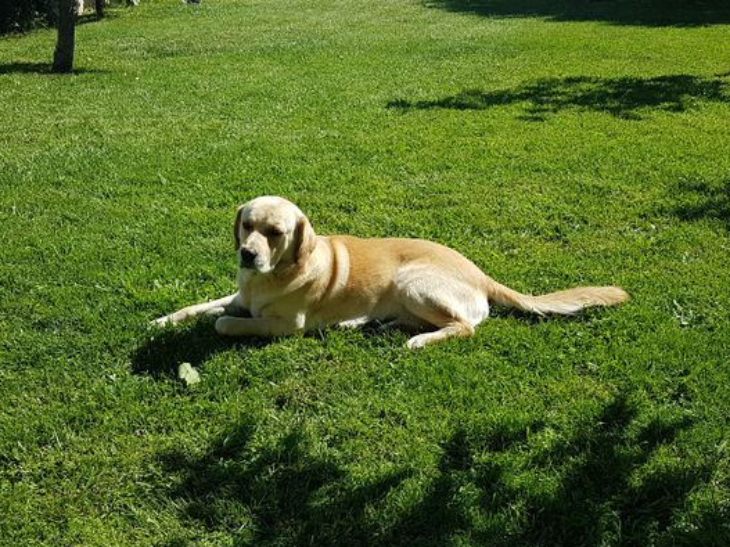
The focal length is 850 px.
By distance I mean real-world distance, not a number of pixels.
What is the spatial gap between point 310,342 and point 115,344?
102 cm

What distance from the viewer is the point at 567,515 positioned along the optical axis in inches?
126

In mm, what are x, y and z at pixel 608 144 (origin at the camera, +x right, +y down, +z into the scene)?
(2306, -1219, 8069)

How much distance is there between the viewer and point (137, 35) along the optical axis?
45.5ft

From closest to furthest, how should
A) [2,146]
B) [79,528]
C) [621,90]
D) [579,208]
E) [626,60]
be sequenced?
1. [79,528]
2. [579,208]
3. [2,146]
4. [621,90]
5. [626,60]

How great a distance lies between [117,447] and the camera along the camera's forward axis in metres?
3.58

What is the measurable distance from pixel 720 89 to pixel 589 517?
27.9 ft

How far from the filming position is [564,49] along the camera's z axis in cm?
1296

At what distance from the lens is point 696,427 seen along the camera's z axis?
3.74 metres

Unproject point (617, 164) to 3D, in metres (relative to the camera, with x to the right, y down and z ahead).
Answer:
(2.22, -0.97, 7.53)

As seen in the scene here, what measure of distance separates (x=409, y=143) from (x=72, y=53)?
5.62 meters

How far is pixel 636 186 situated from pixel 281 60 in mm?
6437

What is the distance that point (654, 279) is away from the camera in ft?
17.2

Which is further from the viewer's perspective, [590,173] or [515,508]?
[590,173]

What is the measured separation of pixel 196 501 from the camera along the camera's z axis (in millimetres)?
3261

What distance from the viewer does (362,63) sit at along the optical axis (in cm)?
1179

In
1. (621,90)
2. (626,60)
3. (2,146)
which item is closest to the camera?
(2,146)

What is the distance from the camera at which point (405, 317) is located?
14.9 feet

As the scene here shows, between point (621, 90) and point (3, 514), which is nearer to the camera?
point (3, 514)

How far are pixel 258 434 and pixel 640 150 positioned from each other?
5.49 metres

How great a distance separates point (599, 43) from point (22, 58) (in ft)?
28.2

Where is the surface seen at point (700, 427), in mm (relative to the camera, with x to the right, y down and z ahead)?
(1465, 672, 3737)

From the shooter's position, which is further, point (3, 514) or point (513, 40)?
point (513, 40)
